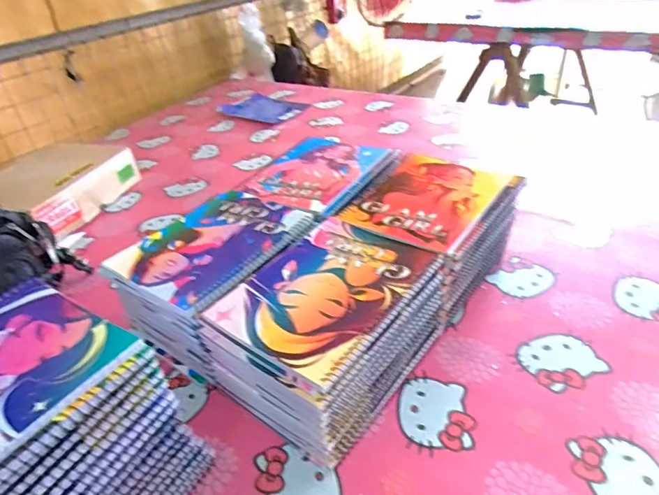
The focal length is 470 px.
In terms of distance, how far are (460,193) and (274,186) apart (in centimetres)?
24.7

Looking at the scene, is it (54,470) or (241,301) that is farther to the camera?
(241,301)

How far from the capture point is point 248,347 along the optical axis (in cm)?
41.4

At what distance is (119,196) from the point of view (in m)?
0.904

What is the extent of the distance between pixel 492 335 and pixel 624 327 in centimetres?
14.7

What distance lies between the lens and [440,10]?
6.282 ft

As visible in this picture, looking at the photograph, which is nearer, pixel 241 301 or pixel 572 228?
pixel 241 301

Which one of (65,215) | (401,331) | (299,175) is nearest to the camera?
(401,331)

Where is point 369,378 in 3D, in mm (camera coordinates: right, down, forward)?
(36, 117, 422)

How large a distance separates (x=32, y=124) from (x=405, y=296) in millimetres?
1103

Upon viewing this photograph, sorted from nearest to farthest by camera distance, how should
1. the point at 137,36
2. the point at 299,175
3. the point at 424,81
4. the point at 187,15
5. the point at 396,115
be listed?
1. the point at 299,175
2. the point at 396,115
3. the point at 137,36
4. the point at 187,15
5. the point at 424,81

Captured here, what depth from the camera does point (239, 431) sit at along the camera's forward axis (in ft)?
1.570

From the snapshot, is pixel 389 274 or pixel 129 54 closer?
pixel 389 274

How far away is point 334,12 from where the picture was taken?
6.226 feet

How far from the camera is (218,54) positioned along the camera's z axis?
64.72 inches

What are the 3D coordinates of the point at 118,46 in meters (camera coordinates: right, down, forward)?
(-0.567, -0.539, 1.268)

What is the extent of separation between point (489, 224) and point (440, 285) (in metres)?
0.111

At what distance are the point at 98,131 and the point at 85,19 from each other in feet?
0.989

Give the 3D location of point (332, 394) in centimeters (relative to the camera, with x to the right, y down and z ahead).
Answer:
(0.3, 11.7, 37.7)

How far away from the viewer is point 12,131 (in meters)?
1.092

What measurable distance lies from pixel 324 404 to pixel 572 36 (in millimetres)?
1880

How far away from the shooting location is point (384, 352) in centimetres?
43.3

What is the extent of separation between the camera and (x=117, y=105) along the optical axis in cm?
136.5
